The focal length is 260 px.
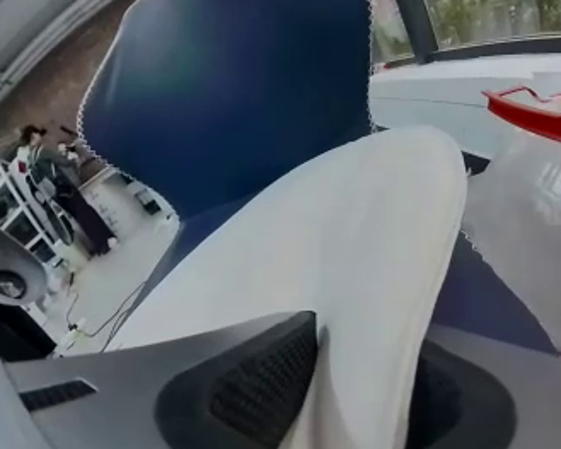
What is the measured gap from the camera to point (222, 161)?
1.256ft

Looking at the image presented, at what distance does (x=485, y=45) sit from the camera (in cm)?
69.3

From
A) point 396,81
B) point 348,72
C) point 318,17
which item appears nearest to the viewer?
point 318,17

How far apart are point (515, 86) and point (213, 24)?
734 mm

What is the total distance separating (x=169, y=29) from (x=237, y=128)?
187 millimetres

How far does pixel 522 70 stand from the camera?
438mm

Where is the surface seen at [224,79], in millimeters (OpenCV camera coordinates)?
(-83, -192, 320)

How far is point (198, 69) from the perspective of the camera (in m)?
0.321

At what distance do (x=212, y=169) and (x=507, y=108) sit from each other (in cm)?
37.8

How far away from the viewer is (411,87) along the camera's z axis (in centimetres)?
95.3

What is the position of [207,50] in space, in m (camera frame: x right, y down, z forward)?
(-0.111, -0.232, 0.309)

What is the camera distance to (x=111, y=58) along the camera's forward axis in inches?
13.68

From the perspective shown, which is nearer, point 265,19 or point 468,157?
point 265,19

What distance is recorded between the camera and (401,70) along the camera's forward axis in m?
1.240

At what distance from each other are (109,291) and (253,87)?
6.758 ft

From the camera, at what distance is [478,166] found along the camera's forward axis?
78.3cm

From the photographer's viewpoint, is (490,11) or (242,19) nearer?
(242,19)

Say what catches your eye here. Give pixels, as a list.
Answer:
- white cushion (331,241)
